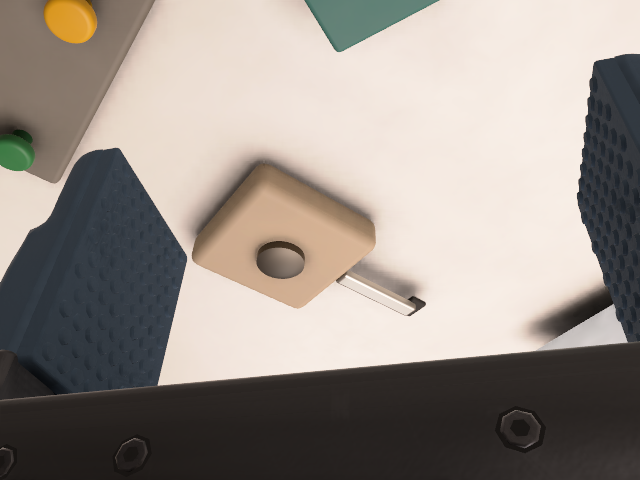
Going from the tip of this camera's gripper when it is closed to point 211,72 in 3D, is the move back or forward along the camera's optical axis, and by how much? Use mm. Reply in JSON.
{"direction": "forward", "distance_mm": 315}

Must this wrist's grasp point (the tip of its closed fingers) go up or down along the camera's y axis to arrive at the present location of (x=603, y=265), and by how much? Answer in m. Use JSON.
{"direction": "down", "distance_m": 0.019}

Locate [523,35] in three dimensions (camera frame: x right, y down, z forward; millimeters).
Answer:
(143, -144, 415)

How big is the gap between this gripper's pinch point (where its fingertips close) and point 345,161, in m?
0.378

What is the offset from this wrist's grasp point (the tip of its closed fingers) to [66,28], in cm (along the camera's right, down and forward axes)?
(-17.2, -12.3, 25.1)

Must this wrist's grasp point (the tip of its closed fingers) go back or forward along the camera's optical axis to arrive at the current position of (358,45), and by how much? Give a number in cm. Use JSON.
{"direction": "forward", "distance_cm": 29.4}

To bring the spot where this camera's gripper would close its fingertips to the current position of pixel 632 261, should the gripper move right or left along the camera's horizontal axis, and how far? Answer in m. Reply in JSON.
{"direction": "right", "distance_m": 0.044}

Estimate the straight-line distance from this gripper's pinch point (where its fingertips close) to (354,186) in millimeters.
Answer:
397

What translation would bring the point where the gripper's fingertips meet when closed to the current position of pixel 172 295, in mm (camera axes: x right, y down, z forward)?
(-43, 28, 11)

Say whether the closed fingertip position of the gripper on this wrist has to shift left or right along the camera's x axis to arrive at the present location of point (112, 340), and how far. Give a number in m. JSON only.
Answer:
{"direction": "left", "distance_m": 0.048}

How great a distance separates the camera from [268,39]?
42.4 cm

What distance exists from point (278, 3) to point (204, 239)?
22.6cm

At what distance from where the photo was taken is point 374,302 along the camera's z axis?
0.650 meters

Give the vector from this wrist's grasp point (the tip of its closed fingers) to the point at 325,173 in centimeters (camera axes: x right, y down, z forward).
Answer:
(-0.3, -4.4, 38.5)

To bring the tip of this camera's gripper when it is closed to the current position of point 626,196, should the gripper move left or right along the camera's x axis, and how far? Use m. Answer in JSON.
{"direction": "right", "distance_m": 0.043}

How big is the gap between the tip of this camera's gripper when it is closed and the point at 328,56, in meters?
0.325

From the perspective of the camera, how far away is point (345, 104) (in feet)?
1.516

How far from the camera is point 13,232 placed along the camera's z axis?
0.586m

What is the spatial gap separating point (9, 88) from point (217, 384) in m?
0.457
